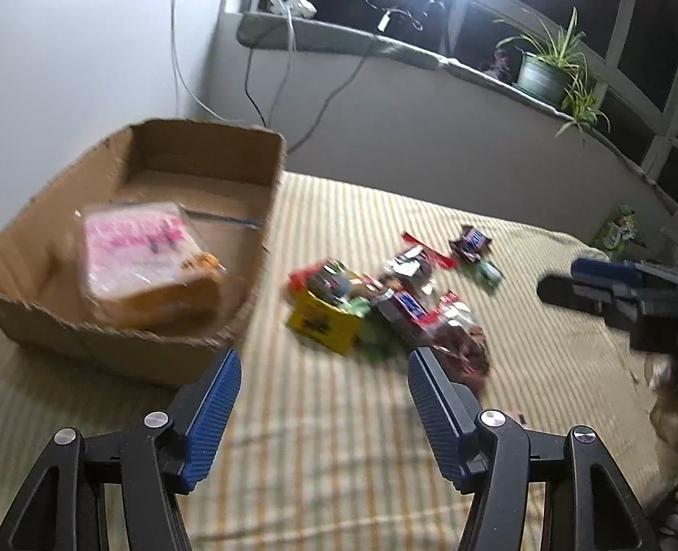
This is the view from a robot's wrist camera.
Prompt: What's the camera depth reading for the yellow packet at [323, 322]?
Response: Around 8.5 inches.

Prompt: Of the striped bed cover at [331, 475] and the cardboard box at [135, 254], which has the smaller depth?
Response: The striped bed cover.

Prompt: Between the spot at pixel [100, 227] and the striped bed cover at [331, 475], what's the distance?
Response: Around 8.4 inches.

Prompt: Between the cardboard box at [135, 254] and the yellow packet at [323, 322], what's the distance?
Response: Around 5.0 inches.

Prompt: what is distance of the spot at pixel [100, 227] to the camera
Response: Around 7.2 inches.

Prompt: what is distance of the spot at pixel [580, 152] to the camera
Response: Around 26.4 inches.

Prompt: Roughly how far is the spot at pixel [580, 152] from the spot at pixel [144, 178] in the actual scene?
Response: Around 38.0 inches.

